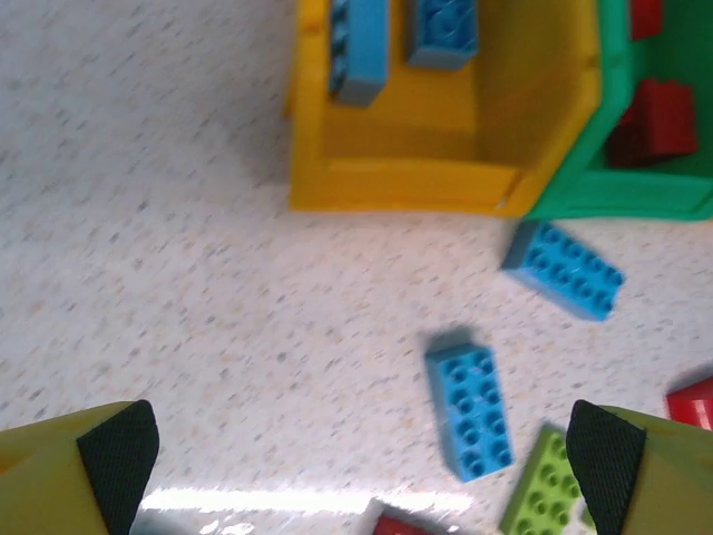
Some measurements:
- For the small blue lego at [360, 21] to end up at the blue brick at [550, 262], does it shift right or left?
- right
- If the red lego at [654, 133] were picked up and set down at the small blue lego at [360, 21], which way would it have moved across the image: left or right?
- left
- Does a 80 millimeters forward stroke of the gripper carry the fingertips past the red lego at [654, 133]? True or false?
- false
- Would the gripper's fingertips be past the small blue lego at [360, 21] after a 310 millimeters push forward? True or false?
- true
